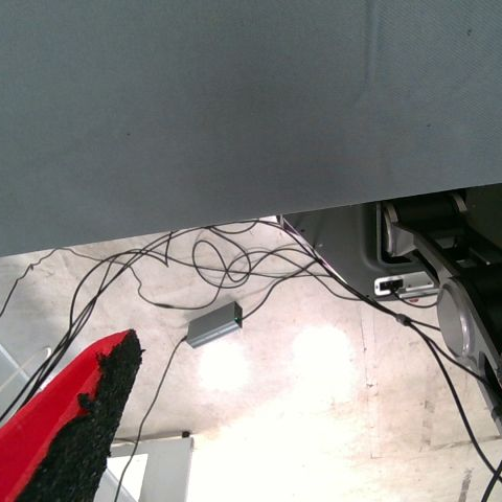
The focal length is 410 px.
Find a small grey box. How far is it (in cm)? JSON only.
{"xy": [219, 323], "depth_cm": 138.7}
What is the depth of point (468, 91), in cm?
20.5
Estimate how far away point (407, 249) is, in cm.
82.8
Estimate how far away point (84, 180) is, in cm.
21.9
